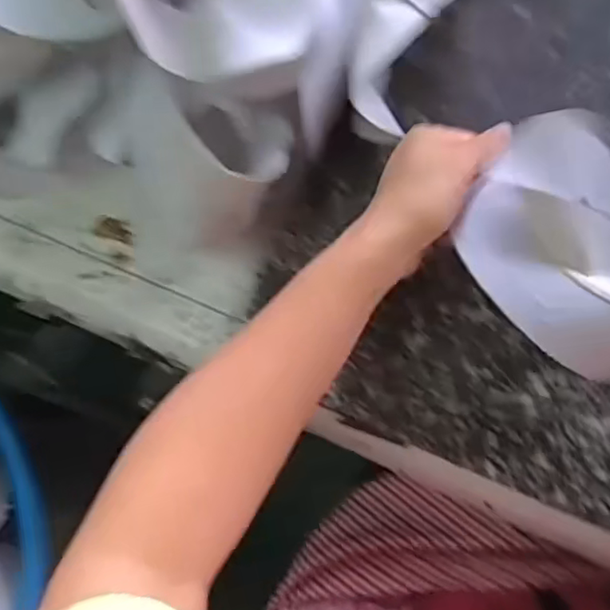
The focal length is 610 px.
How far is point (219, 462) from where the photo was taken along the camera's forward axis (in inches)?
11.23

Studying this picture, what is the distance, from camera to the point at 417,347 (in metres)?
0.386

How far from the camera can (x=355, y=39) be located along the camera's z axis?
14.00 inches

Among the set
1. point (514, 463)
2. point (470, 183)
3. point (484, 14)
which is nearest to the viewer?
point (470, 183)

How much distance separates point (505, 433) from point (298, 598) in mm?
210

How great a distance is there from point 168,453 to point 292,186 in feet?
0.665

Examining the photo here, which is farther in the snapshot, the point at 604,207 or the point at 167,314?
the point at 167,314

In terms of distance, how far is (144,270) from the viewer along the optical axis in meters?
0.443

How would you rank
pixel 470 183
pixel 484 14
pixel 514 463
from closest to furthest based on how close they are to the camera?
pixel 470 183, pixel 514 463, pixel 484 14

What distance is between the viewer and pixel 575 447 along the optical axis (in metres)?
0.363

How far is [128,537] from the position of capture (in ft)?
0.864

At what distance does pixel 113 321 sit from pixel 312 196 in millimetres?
168

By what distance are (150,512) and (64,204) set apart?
0.273 m

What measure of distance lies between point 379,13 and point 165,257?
0.217m

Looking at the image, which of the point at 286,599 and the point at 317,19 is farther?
the point at 286,599

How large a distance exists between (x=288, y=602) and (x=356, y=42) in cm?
39.4

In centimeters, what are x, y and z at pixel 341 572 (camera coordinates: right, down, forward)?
(2.9, 19.6, 45.5)

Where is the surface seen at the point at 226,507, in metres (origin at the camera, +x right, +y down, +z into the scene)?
(-0.035, 0.094, 0.292)

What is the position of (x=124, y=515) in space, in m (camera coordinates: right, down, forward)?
(-0.074, 0.088, 0.267)

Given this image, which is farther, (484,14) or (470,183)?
(484,14)

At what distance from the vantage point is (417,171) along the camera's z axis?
0.311 m

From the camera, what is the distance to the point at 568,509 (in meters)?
0.358

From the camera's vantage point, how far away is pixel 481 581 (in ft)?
1.388
